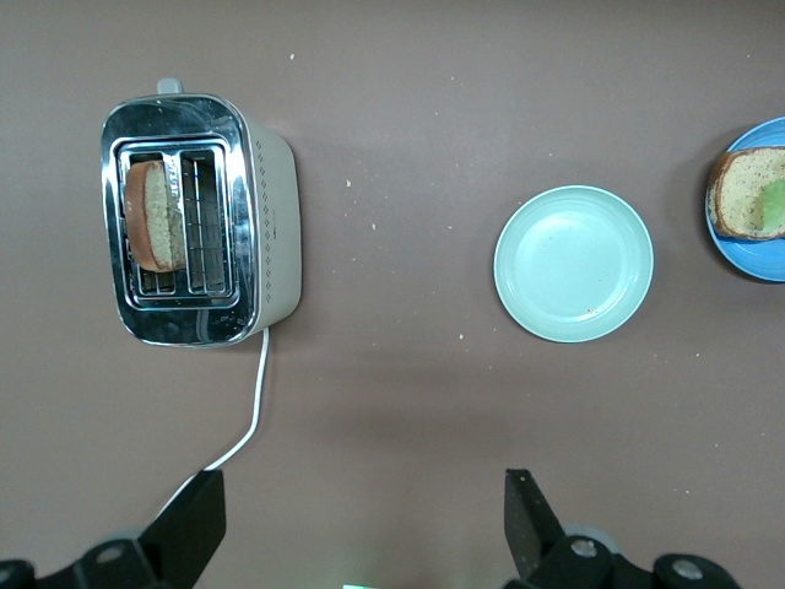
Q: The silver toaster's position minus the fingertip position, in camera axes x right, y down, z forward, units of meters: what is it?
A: -0.151, -0.189, 0.287
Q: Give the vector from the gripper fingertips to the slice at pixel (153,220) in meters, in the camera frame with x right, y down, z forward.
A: -0.211, -0.134, 0.266
